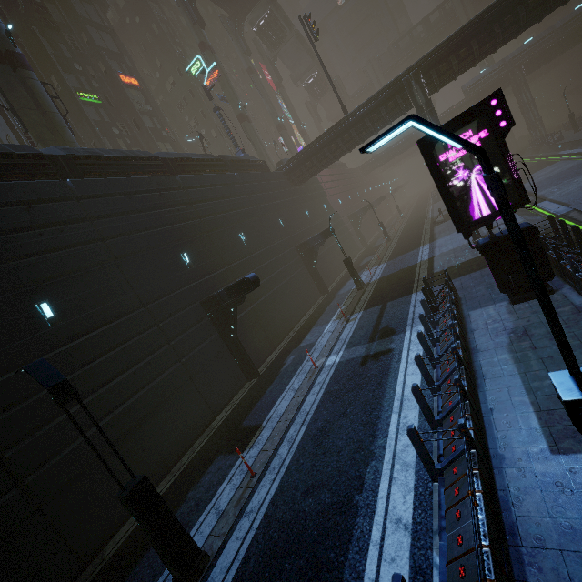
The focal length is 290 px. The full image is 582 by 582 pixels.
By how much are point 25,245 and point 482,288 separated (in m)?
16.8

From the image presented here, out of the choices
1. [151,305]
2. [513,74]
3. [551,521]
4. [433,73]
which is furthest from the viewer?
[513,74]

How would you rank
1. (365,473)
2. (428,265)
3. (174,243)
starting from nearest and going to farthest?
(365,473), (174,243), (428,265)

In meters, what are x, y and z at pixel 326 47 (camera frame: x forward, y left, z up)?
(76.38, -9.19, 63.84)

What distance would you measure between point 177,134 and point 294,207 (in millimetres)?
25426

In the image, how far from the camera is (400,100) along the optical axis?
22.5m

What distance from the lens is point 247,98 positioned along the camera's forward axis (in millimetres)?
55625

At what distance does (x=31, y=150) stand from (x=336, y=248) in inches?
1026

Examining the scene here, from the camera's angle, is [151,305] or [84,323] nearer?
[84,323]

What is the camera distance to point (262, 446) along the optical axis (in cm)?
948

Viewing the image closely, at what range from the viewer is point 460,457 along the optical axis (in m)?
4.98

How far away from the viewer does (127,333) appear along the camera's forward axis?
11.5 metres

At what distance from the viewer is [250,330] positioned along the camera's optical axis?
682 inches

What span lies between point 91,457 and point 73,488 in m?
0.85

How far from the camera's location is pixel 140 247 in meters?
13.3

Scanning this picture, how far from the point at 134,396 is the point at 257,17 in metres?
57.5

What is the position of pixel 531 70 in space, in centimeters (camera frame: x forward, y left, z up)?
(4344, -3590, 3292)

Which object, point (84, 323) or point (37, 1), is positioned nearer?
point (84, 323)

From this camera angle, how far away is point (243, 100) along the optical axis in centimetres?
5359

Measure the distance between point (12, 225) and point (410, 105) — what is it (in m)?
26.2

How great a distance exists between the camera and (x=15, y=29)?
2431 centimetres

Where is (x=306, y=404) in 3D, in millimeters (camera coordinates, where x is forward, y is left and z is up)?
(10430, -538, -4058)

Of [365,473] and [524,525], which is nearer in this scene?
[524,525]
